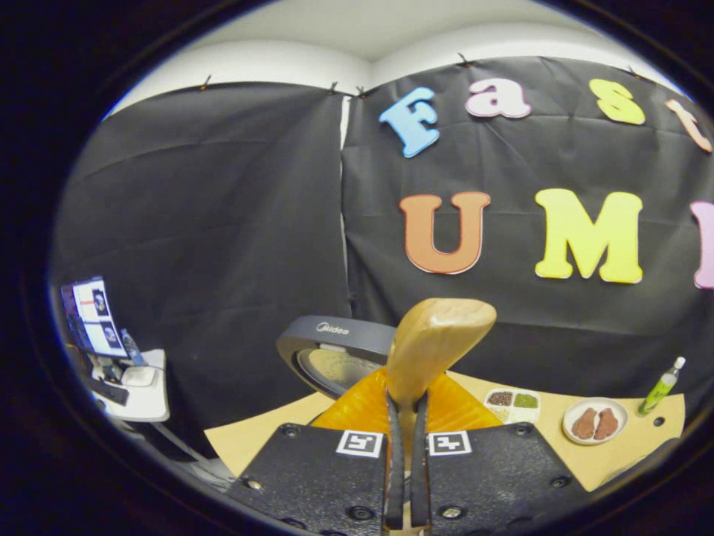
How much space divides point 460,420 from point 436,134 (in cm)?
98.9

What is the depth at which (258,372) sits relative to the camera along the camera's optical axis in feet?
3.457

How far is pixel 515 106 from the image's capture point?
520 mm

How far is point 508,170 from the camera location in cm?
60.8

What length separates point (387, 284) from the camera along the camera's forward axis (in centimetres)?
95.1

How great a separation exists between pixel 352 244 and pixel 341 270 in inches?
6.19

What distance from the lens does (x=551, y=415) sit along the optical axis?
1.135 feet

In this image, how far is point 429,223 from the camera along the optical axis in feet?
2.685

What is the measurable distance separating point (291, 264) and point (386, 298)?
45.1 centimetres

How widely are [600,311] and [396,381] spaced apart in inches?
30.30

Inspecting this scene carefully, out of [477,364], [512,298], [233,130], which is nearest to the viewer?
[512,298]

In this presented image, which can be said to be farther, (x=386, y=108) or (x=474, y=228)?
(x=386, y=108)

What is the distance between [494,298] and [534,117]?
764 millimetres

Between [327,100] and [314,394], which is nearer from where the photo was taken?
[314,394]

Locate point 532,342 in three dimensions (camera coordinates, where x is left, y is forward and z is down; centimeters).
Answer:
(-55.0, 58.0, 27.3)

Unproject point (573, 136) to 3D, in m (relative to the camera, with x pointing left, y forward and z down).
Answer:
(-0.677, 0.421, -0.517)

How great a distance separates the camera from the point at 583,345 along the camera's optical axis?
1.467ft

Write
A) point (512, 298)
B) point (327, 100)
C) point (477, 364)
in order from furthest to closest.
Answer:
1. point (327, 100)
2. point (477, 364)
3. point (512, 298)

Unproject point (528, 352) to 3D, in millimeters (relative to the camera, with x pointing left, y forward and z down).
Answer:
(-544, 587, 318)

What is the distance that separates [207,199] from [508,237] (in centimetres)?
117.2

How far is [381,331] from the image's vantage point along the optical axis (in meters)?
0.222

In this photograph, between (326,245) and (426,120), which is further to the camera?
(326,245)

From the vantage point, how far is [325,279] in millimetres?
1087
